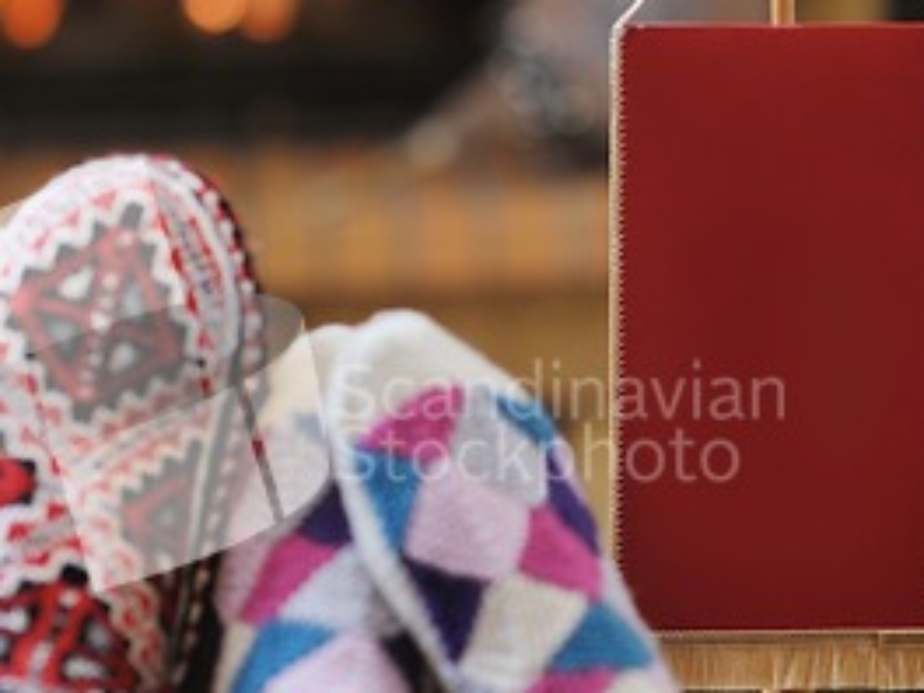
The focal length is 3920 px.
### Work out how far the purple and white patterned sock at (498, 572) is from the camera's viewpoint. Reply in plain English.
The z-distance from the camera to the purple and white patterned sock at (498, 572) is 151.3 cm.

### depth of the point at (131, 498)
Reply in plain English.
From where the picture was taken, the point at (131, 498) is about 156.7 cm away.

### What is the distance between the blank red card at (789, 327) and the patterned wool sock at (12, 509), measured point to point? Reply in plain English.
The estimated distance from the patterned wool sock at (12, 509) to the blank red card at (789, 327) is 31.7 cm.

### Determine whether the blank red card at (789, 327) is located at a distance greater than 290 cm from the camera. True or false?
False.

